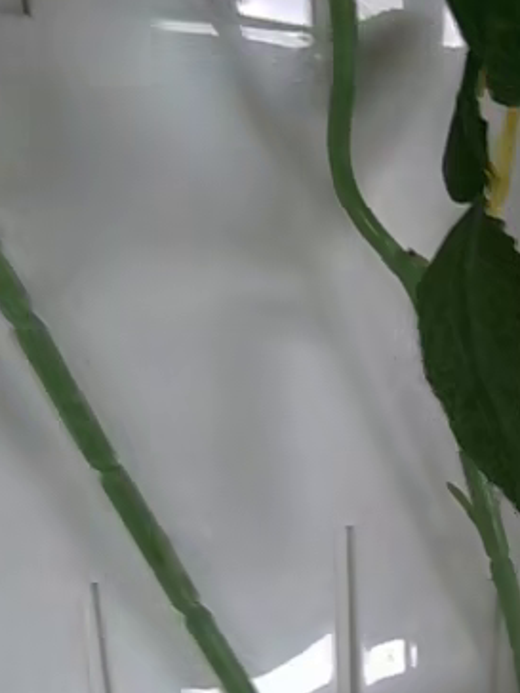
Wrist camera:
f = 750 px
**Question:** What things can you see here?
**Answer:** Green stems, dark green leaves, a bit of something yellow, and a shiny pale surface with narrow slots.

**Question:** what is distance of pixel (166, 160) to the camera
**Answer:** 15 centimetres

**Question:** Work out how far the point near (225, 221) is from pixel (376, 459).
**Answer:** 6 centimetres

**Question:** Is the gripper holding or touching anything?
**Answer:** No gripper is visible in the photo, so no contact can be seen.

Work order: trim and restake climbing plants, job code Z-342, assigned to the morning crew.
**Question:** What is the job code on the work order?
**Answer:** Z-342

**Question:** distance camera the point near (225, 221)
**Answer:** 15 centimetres

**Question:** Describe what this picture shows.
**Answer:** Jointed green stems and dark leaves appear in front of a glossy whitish surface that has bright reflections and a few thin upright slots or lines.

